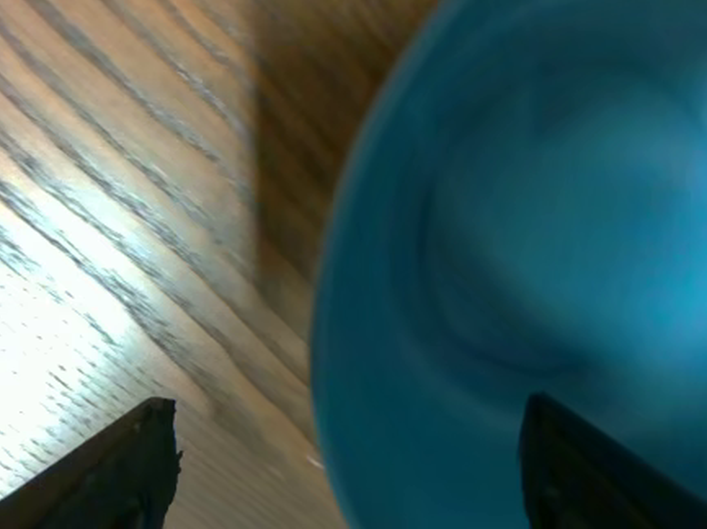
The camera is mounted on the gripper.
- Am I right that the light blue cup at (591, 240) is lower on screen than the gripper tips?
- no
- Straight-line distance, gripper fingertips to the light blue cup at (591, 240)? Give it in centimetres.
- roughly 10.0 cm
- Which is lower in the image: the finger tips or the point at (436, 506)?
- the point at (436, 506)
